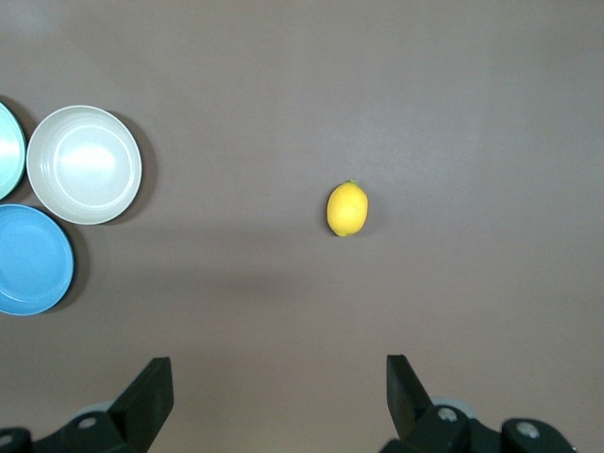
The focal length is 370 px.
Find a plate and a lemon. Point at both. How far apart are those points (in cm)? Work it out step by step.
Plate: at (85, 169), depth: about 62.3 cm
Lemon: at (346, 205), depth: about 56.7 cm
Gap across the image: about 44.7 cm
Depth gap = 62.3 - 56.7 = 5.6 cm
Straight-line distance = sqrt(gap across the image^2 + depth gap^2) = sqrt(44.7^2 + 5.6^2) = 45.0 cm
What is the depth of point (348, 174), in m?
0.62
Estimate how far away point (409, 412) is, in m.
0.12
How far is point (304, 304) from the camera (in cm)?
64.6
